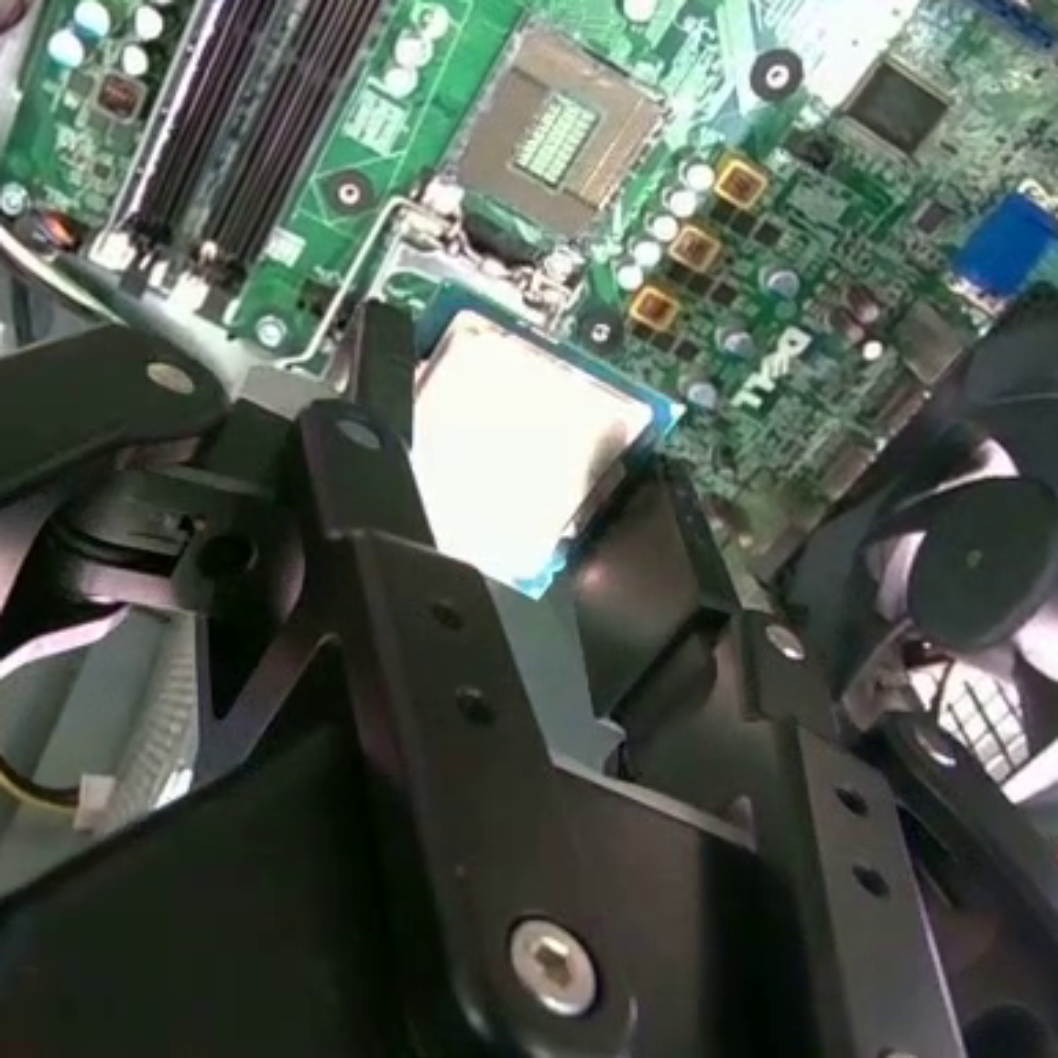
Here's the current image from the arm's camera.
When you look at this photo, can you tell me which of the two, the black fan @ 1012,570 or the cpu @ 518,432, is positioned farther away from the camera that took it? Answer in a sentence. Between the black fan @ 1012,570 and the cpu @ 518,432, the one lying at greater depth is the black fan.
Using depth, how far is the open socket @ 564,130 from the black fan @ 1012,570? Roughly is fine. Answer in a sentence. distance from the open socket @ 564,130 to the black fan @ 1012,570 is roughly 6 inches
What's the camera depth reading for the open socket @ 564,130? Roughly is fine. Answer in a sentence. The distance from the camera to the open socket @ 564,130 is 10 inches.
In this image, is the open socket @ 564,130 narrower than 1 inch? no
